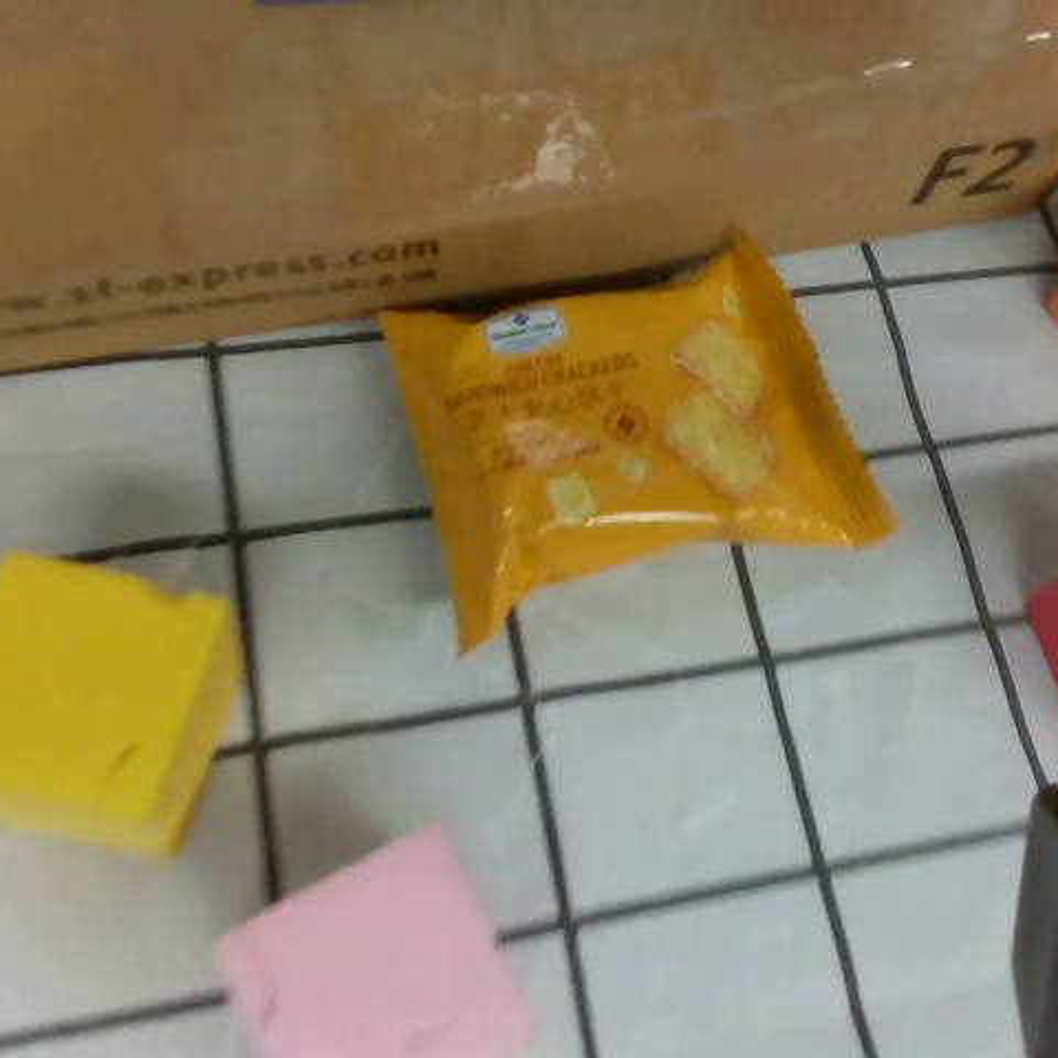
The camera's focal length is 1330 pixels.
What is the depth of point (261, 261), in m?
0.24
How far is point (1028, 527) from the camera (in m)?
0.28
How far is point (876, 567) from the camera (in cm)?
26.7
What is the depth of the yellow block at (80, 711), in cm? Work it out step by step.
Actual size ≈ 4.3 cm
Opposite edges: (53, 834), (112, 570)
Size in the image = √((112 − 53)² + (834 − 570)²) = 271 px
Depth = focal length × actual size / size in the image = 1330 × 4.3 / 271 = 21.1 cm
